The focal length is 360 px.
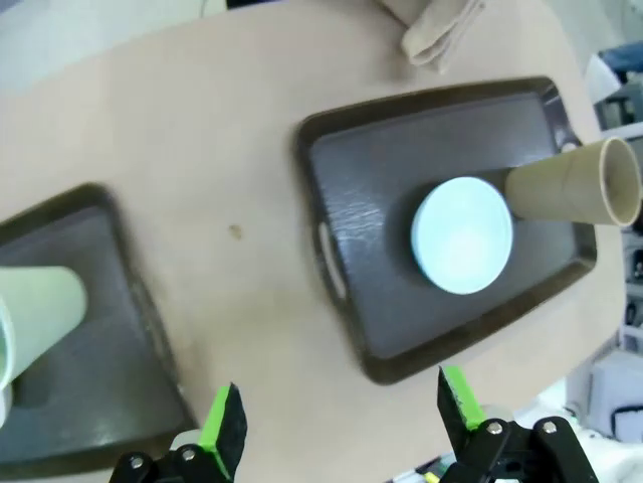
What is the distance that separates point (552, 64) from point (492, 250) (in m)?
0.330

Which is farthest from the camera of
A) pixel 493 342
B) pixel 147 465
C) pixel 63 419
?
pixel 493 342

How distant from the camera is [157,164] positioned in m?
0.320

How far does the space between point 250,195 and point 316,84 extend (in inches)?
5.51

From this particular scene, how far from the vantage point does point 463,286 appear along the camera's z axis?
36.0cm

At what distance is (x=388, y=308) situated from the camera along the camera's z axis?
0.384 meters

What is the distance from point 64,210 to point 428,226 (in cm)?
36.2

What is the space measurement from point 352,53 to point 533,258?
0.343 metres

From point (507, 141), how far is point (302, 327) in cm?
33.8

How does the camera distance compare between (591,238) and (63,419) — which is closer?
(63,419)

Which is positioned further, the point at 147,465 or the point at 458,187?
the point at 458,187

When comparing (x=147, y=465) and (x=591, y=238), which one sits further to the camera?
(x=591, y=238)

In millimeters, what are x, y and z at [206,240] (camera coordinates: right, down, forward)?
(-106, -8, 343)

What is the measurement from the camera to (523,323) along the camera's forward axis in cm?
42.0

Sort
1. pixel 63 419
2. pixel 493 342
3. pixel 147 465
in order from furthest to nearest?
pixel 493 342 → pixel 63 419 → pixel 147 465

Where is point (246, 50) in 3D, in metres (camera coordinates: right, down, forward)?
(-0.072, -0.206, 0.337)

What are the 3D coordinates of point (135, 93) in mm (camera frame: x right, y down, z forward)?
(-177, -153, 305)

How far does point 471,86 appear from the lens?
38.5 cm

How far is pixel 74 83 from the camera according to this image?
282 mm

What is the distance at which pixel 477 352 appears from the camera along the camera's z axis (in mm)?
407

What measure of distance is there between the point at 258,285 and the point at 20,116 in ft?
1.026

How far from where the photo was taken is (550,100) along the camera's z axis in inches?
16.56

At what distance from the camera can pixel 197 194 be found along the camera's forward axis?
13.21 inches
